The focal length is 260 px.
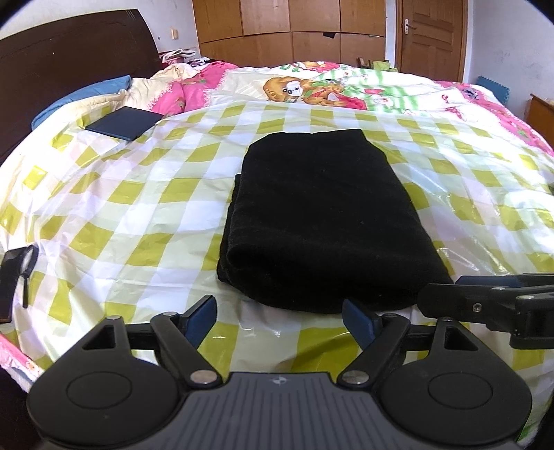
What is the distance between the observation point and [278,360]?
185mm

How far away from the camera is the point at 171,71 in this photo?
0.98 m

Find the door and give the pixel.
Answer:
(429, 38)

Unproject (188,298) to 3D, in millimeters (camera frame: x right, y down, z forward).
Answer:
(-83, 54, 224)

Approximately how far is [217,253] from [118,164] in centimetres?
32.1

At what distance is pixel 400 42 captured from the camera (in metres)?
1.83

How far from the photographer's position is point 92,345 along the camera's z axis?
0.07 m

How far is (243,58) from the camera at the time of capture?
6.023 feet

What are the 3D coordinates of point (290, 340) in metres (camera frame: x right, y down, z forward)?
(0.008, 0.080, 0.195)

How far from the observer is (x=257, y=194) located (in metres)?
0.23

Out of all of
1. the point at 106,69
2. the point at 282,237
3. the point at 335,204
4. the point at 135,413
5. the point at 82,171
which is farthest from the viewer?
the point at 106,69

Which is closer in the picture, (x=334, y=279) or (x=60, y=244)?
(x=334, y=279)

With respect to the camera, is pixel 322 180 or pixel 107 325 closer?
pixel 107 325

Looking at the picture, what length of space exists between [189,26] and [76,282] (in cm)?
229.8

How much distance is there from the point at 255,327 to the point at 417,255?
0.480 feet

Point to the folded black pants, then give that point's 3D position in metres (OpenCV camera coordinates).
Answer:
(319, 222), at (0.032, -0.014, 0.212)

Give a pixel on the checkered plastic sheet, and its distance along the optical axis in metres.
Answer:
(139, 215), 0.326 metres

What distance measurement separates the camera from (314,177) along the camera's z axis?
0.25 meters

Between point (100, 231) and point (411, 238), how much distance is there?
1.255 feet

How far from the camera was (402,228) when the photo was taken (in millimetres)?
220
